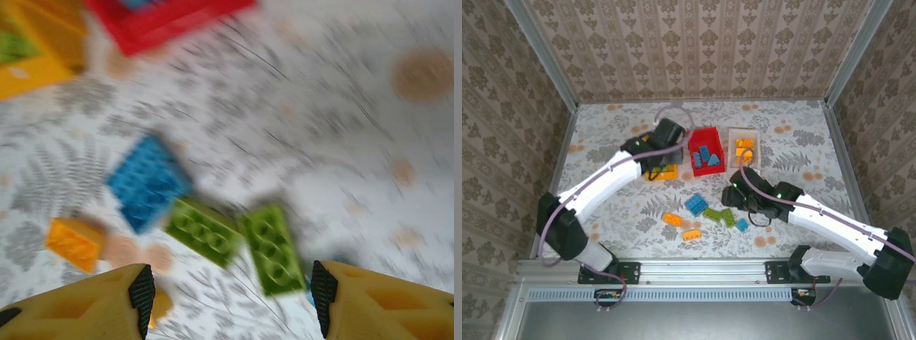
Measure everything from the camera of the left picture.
Looking at this photo, is the surface at (112, 232) or the blue lego at (146, 181) farther from where the picture was taken? -> the surface at (112, 232)
Nearer to camera: the surface at (379, 139), or the surface at (81, 35)? -> the surface at (379, 139)
distance the orange lego at (71, 245) and the blue lego at (146, 181) -> about 4.3 in
At what distance from the camera does the orange lego at (71, 245) appear? -> about 10.6 in
Please tell me whether the surface at (67, 133) or the surface at (247, 321) is farther from the camera. -> the surface at (67, 133)
Say whether the surface at (176, 86) sits closer to the lens than the surface at (349, 77) does. -> no
